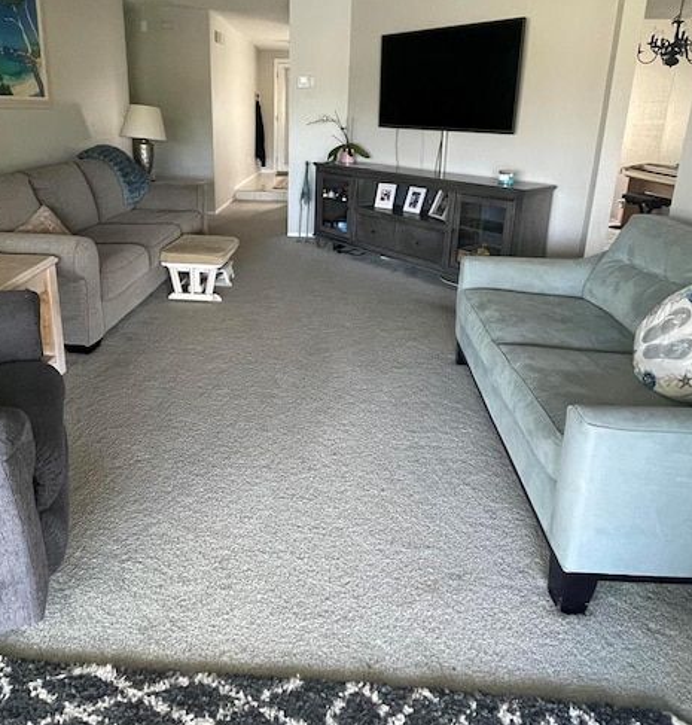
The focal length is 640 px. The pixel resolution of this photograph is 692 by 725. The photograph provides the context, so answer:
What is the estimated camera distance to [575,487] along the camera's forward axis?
61.9 inches

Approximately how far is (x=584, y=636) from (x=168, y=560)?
1.14m

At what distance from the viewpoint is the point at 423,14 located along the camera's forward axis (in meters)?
5.27

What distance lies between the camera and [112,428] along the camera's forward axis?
2.55 m

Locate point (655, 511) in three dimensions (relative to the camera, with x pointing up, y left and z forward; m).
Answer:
(-0.36, -0.74, 1.59)

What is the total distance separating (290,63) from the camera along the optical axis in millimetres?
6091

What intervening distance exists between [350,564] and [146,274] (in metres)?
2.88

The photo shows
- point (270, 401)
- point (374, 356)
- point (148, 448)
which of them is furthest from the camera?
point (374, 356)

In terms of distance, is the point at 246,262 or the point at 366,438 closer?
the point at 366,438

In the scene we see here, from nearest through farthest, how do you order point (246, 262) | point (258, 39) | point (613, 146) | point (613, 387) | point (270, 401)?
1. point (613, 387)
2. point (270, 401)
3. point (613, 146)
4. point (246, 262)
5. point (258, 39)

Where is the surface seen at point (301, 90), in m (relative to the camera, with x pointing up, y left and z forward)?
(2.56, 0.43, 6.18)

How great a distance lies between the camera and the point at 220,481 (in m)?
2.21

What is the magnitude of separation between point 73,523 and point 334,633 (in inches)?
36.2

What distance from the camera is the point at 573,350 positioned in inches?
93.4

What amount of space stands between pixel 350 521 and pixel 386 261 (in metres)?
3.94

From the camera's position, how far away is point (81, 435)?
248 centimetres

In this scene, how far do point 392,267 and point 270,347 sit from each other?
2.26 m

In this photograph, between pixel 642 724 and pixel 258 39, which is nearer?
pixel 642 724

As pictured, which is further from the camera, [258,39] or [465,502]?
[258,39]

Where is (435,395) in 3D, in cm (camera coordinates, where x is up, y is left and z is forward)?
(-16, -41, 300)

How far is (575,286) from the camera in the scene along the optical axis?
10.1 ft

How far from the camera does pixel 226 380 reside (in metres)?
3.07

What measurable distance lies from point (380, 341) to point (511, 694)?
2.42 metres
